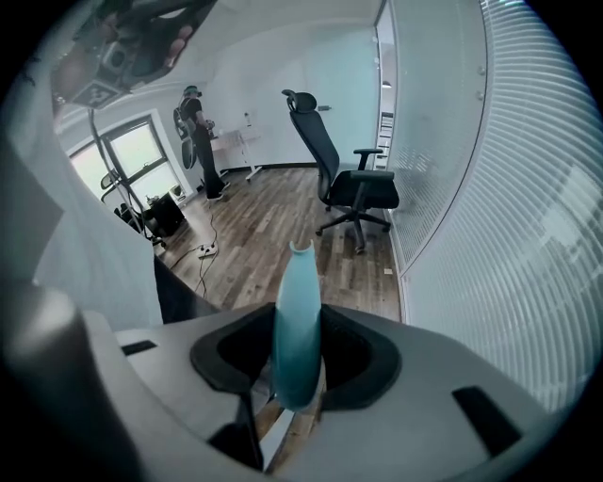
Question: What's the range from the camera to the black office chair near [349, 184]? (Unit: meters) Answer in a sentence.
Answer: The distance from the camera to the black office chair near [349, 184] is 1.04m.

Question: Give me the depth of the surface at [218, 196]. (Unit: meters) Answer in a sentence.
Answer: From the lens, the surface at [218, 196] is about 2.20m away.

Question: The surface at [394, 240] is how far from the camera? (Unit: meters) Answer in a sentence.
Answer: The surface at [394, 240] sits 1.11m from the camera.

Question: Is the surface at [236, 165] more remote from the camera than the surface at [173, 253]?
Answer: yes

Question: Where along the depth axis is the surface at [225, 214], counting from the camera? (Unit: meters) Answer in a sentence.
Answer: The surface at [225, 214] is at a depth of 1.80m.

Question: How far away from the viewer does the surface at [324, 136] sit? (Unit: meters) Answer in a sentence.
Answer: Along the camera's viewing axis, the surface at [324, 136] is 0.94m out.

